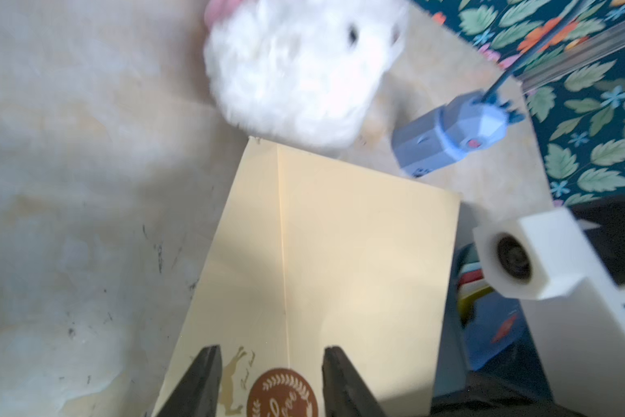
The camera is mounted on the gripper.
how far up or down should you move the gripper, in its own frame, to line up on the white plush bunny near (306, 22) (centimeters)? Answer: 10.4 cm up.
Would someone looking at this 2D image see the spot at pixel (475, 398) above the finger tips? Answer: No.
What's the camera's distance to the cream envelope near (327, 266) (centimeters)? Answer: 12.7 cm.
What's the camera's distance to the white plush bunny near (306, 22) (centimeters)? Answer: 14.7 cm.
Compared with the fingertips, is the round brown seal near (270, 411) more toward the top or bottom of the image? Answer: Bottom.
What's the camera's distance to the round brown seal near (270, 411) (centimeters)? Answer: 10.6 cm.
